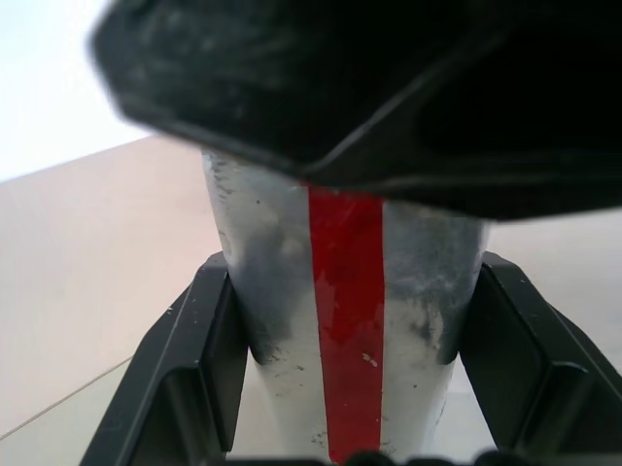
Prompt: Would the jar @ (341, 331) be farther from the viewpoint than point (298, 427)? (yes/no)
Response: No

